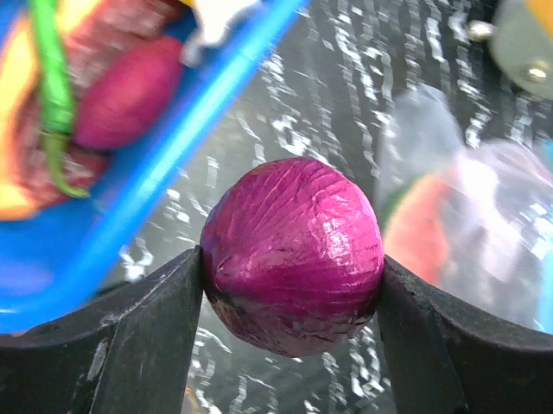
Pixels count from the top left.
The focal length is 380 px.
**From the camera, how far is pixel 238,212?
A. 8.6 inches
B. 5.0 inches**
B. 5.0 inches

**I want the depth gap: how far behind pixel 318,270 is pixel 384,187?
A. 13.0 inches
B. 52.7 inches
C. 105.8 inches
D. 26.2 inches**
A. 13.0 inches

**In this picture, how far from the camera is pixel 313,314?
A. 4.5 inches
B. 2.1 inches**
A. 4.5 inches

